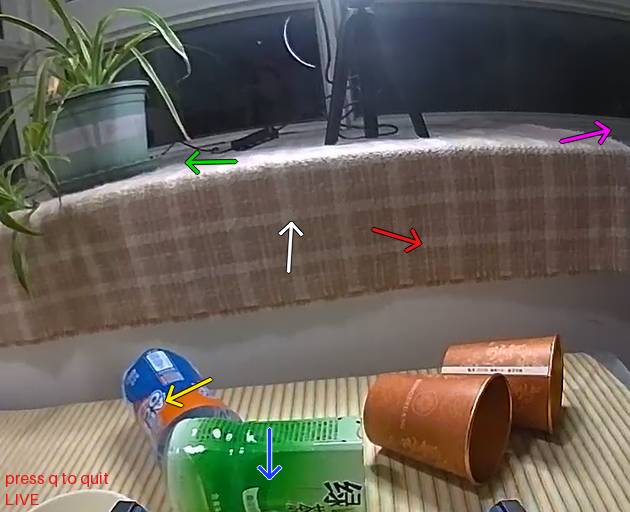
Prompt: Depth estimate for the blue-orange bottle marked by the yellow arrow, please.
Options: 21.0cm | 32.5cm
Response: 32.5cm

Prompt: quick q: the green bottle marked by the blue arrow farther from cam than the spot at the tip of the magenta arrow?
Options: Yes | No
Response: No

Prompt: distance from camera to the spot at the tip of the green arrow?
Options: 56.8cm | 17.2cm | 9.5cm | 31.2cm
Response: 56.8cm

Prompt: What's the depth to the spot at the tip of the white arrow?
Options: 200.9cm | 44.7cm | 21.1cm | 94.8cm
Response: 44.7cm

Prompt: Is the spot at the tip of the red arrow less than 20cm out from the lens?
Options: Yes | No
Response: No

